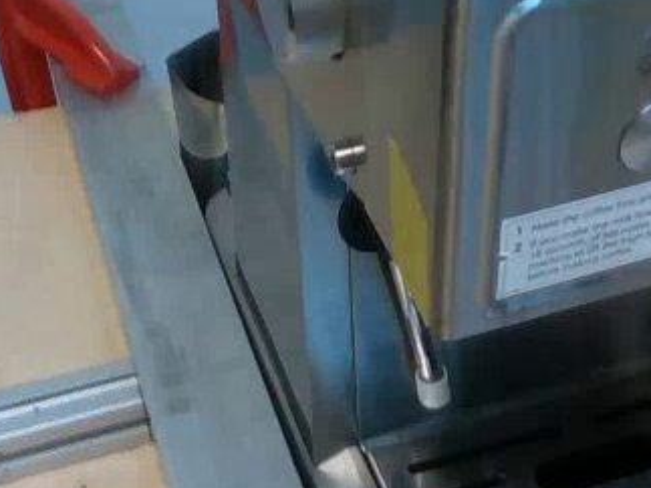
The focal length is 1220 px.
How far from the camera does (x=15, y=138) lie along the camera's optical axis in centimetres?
73.0

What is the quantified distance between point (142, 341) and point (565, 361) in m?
0.183

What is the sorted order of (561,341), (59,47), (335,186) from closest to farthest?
1. (335,186)
2. (561,341)
3. (59,47)

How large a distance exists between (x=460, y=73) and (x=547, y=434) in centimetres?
26.8

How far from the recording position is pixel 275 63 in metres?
0.388

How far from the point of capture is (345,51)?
1.013ft

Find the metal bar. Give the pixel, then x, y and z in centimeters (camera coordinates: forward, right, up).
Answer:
[192,414], at (50.3, -5.5, -7.1)

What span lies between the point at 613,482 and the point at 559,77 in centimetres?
25.9

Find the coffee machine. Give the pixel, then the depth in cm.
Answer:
(575, 134), 25.4 cm

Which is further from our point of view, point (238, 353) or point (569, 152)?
point (238, 353)

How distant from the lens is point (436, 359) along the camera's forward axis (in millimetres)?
456

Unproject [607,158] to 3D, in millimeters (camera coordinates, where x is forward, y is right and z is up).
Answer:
(261, 60, 18)

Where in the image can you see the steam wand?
[412, 335]

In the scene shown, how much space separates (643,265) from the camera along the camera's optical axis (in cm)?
28.7

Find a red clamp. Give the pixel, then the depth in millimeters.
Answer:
(49,33), 690 millimeters

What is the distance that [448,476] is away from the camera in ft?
1.526

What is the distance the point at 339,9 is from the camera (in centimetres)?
29.6

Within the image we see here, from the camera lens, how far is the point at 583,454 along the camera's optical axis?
473mm

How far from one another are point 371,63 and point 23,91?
0.499m

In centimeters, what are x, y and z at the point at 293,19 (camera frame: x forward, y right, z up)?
(29.7, -0.8, 5.3)

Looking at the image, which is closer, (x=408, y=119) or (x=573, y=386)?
(x=408, y=119)
